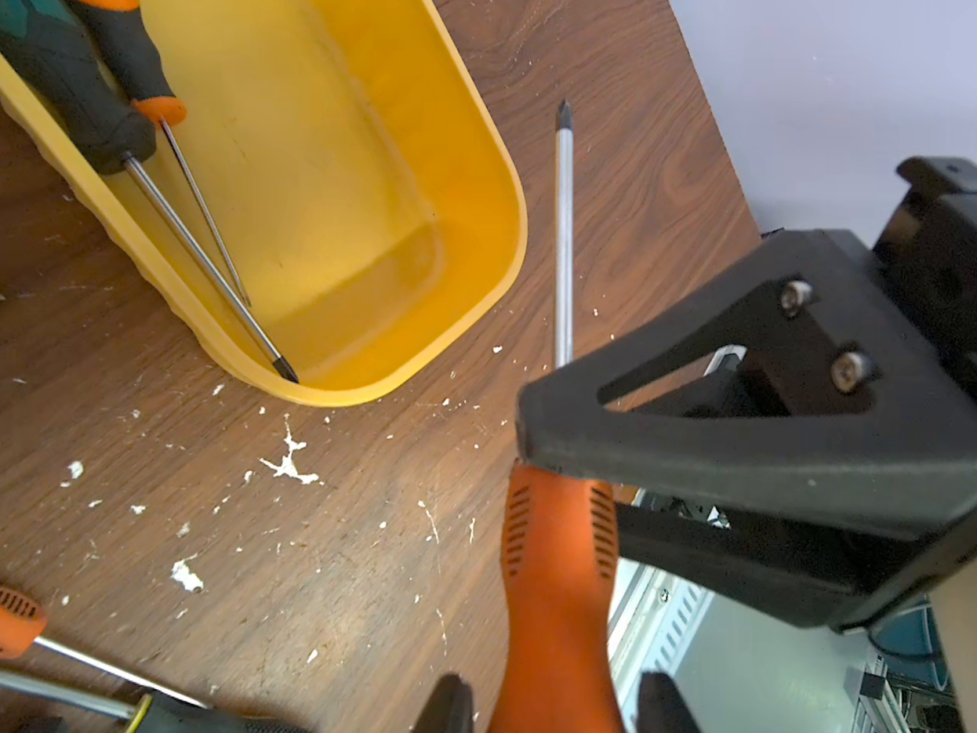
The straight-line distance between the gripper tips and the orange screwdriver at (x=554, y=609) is 22 millimeters.
